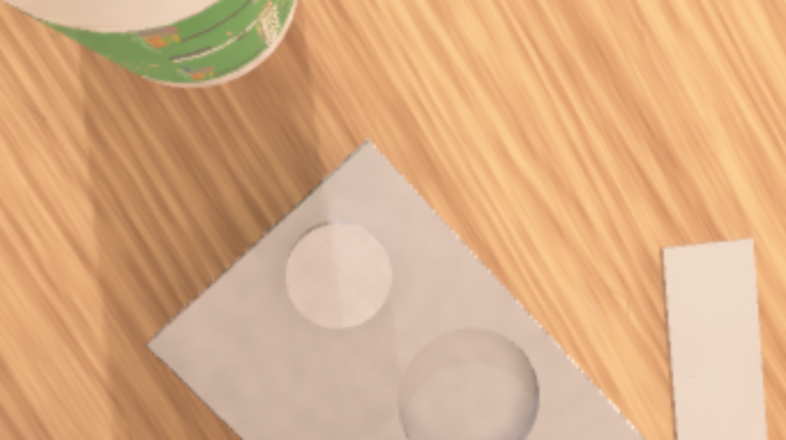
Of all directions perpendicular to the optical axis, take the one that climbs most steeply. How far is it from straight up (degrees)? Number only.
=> 84
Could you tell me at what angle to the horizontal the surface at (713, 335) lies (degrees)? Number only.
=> 0
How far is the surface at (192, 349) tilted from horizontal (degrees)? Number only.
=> 0
